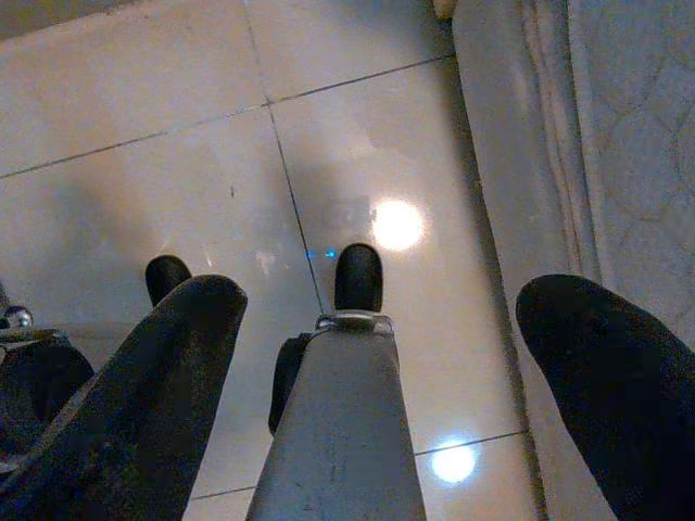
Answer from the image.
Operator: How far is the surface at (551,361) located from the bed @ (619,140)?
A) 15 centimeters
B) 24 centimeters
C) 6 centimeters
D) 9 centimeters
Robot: B
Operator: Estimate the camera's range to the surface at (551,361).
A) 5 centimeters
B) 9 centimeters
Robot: B
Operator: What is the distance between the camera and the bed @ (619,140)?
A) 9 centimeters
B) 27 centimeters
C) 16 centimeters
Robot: B
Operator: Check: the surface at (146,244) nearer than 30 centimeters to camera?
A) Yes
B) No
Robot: B
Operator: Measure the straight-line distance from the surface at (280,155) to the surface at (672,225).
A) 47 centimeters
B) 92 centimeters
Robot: A
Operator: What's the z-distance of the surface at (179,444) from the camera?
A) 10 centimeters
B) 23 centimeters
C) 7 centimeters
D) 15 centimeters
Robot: C
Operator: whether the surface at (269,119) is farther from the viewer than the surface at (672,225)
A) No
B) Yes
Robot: B
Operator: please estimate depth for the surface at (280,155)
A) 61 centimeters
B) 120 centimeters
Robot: A
